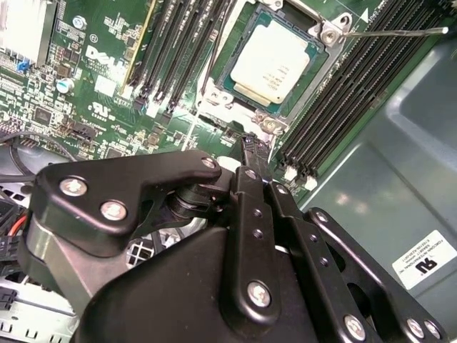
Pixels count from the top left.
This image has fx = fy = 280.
the cpu width (cm) ... 4.2
